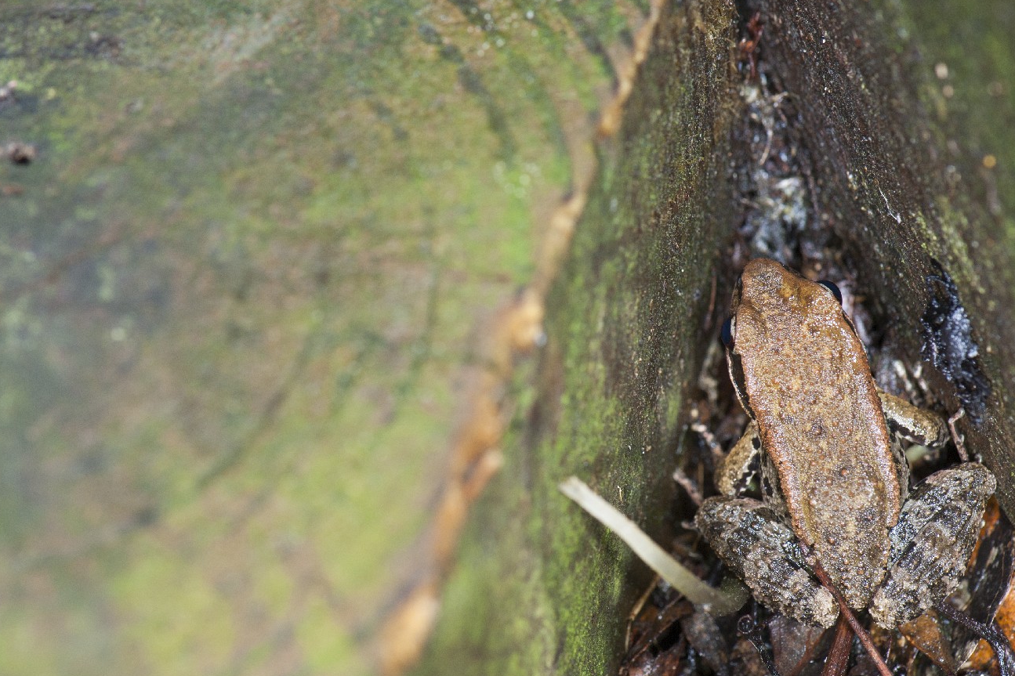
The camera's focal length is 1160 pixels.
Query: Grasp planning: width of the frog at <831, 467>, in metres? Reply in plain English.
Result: The width across the frog at <831, 467> works out to 0.040 m.
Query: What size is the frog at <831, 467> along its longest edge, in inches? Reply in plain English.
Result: The longest visible dimension of the frog at <831, 467> is 2.3 in.
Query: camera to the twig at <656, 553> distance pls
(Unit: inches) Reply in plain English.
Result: The estimated depth of the twig at <656, 553> from the camera is 5.9 in.
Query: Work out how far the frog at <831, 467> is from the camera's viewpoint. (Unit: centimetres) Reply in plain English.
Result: Along the camera's viewing axis, the frog at <831, 467> is 17.6 cm out.
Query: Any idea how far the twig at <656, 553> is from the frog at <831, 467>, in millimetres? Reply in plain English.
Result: distance from the twig at <656, 553> to the frog at <831, 467> is roughly 41 mm
